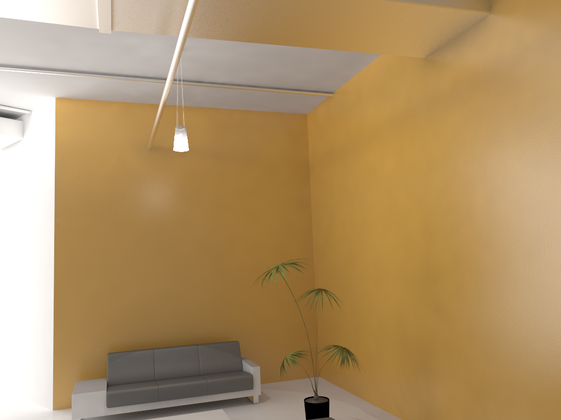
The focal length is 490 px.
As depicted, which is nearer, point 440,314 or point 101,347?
point 440,314

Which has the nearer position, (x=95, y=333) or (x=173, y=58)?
(x=173, y=58)

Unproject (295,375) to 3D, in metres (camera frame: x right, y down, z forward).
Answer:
(0.25, 2.71, 7.94)

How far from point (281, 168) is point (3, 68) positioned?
14.0ft

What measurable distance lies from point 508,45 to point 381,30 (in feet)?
3.69

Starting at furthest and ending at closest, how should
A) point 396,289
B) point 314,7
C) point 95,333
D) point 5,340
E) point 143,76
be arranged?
point 5,340
point 95,333
point 143,76
point 396,289
point 314,7

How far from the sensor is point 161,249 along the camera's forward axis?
748cm

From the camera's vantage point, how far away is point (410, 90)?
5.58 m

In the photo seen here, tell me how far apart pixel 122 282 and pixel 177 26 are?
4274mm

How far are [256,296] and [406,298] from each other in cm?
291

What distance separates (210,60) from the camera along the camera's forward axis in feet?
20.1

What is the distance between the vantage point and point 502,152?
4.28 meters

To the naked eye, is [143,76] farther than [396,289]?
Yes

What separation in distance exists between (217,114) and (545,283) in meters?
5.65

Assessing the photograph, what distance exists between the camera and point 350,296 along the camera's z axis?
23.0 ft

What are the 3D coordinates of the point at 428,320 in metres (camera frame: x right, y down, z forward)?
(1.61, 1.21, 5.28)

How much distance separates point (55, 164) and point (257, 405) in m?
4.51

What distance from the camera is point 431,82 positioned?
5209 millimetres

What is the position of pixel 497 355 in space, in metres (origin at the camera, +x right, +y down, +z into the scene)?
(1.94, 1.30, 4.34)

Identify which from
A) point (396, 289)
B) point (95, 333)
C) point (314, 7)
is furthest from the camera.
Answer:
point (95, 333)

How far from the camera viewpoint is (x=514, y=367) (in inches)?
164

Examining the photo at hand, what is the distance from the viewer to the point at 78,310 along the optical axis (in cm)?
701

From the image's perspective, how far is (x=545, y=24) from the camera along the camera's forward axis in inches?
151
